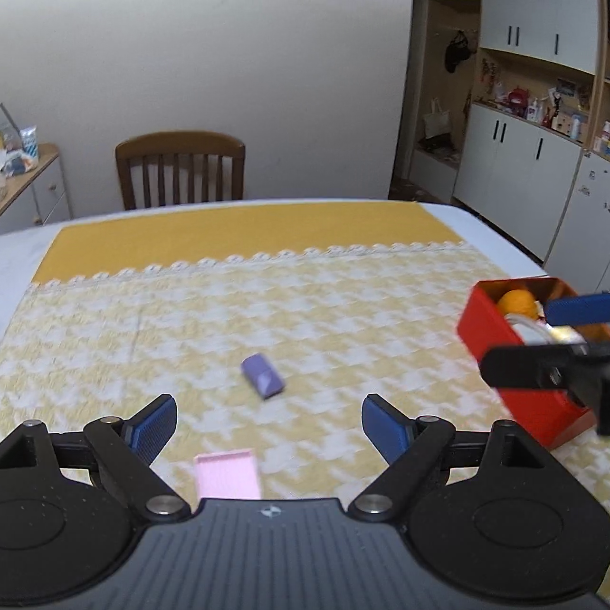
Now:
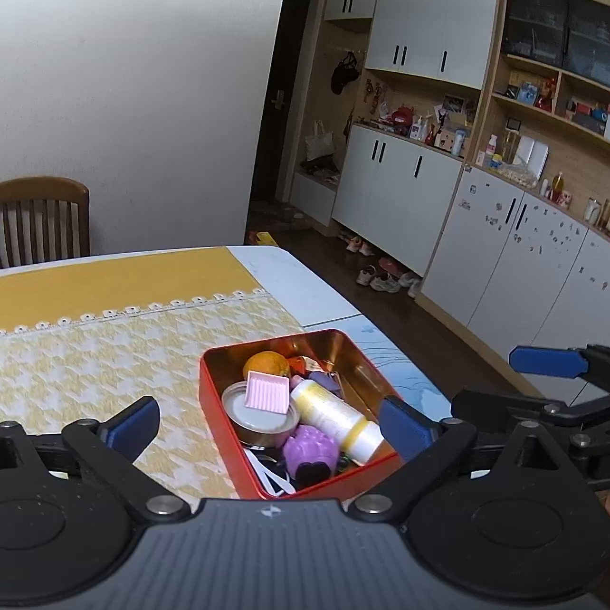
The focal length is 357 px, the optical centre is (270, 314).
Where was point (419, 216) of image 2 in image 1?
[541, 199]
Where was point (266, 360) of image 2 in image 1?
[523, 298]
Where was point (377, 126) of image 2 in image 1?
[496, 106]
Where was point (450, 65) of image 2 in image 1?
[563, 48]
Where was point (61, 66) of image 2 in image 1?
[203, 24]
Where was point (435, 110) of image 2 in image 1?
[549, 93]
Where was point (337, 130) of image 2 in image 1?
[453, 109]
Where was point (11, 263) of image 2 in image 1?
hidden
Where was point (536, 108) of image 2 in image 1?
out of view
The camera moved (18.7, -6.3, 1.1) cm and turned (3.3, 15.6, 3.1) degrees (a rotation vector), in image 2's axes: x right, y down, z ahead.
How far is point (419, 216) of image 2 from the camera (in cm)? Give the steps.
Same point in image 1: (541, 199)
Lens distortion: too large to triangulate
Estimated depth ~ 206.4 cm
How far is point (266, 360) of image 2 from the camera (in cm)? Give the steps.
Same point in image 1: (523, 298)
Lens distortion: too large to triangulate
Estimated depth ~ 37.6 cm
